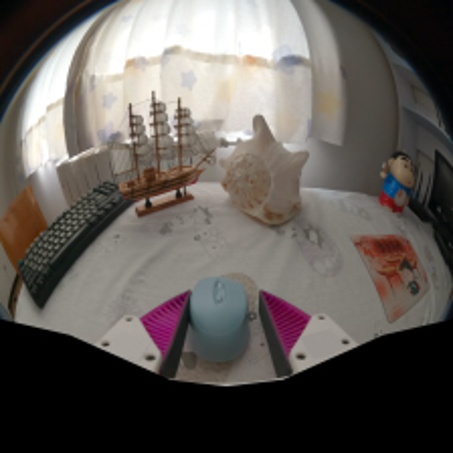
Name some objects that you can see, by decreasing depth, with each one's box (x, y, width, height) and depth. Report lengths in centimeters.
1. brown wooden board: [135, 192, 59, 24], 35.0 cm
2. wooden model sailing ship: [119, 93, 99, 123], 32.7 cm
3. white conch shell: [220, 115, 89, 109], 30.5 cm

